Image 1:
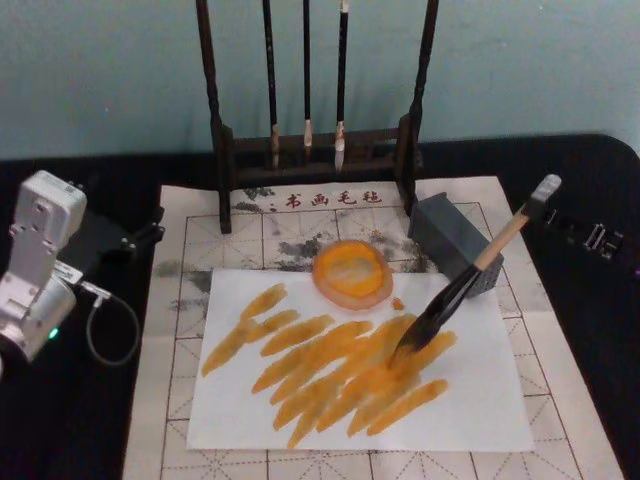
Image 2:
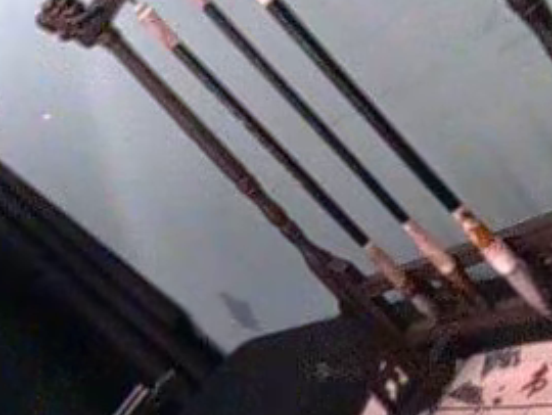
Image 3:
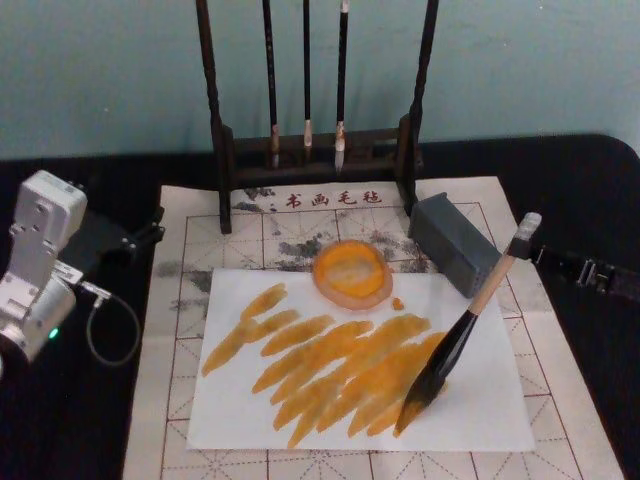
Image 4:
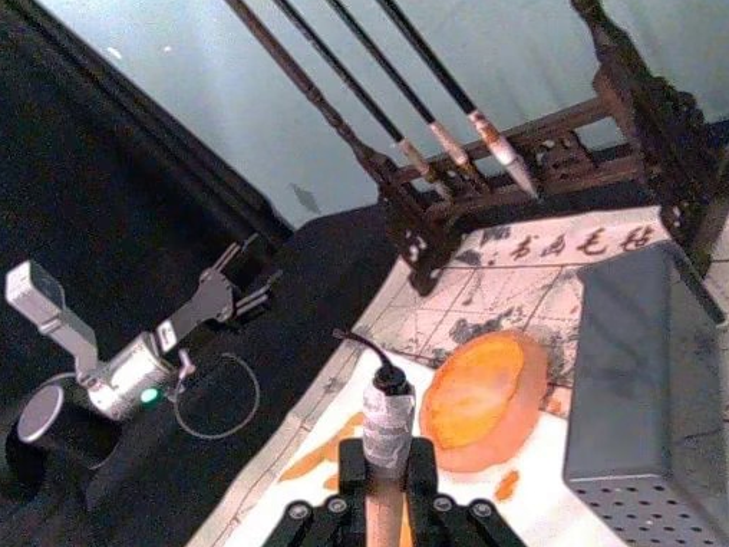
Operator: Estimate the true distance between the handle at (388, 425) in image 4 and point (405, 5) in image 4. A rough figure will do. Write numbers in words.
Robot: Forty-seven centimetres
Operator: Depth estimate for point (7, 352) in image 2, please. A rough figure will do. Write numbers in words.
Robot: One hundred six centimetres
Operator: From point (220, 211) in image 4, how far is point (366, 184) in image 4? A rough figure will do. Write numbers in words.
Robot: Thirty-eight centimetres
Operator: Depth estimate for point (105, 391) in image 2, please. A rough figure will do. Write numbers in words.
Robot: One hundred nine centimetres
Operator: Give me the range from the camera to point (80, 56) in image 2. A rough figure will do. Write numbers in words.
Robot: Seventy-nine centimetres
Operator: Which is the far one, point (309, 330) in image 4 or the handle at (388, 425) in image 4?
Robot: Point (309, 330) in image 4
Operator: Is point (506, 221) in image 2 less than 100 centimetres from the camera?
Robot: Yes
